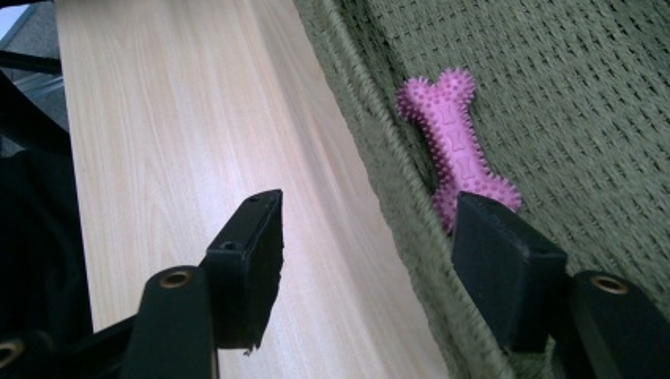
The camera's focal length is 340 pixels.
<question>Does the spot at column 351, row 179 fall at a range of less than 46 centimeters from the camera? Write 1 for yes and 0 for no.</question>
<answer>1</answer>
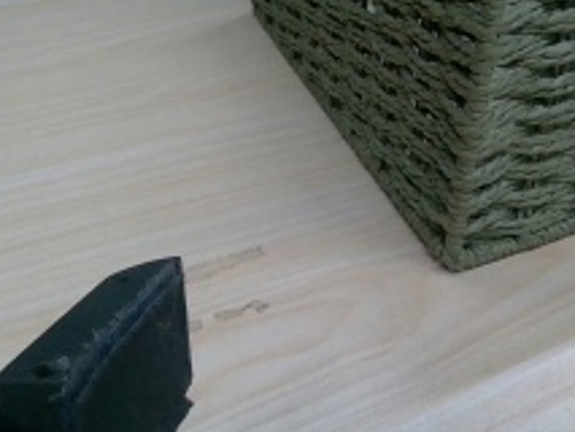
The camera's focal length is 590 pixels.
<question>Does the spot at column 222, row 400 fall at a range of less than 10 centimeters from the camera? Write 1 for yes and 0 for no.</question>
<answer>0</answer>
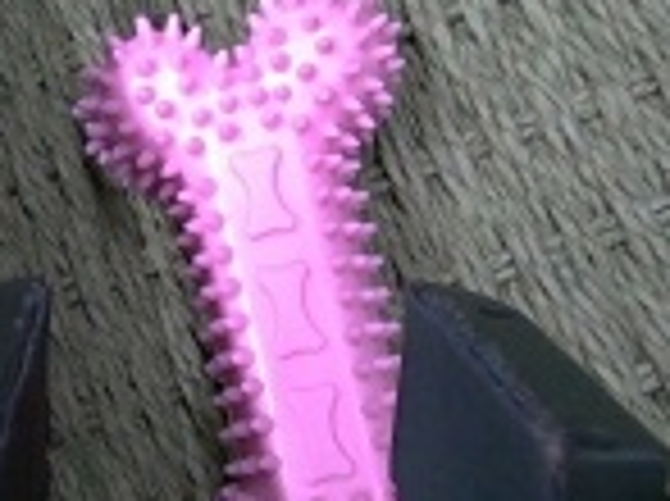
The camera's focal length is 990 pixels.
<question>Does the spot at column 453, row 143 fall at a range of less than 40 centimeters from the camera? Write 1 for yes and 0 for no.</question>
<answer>1</answer>
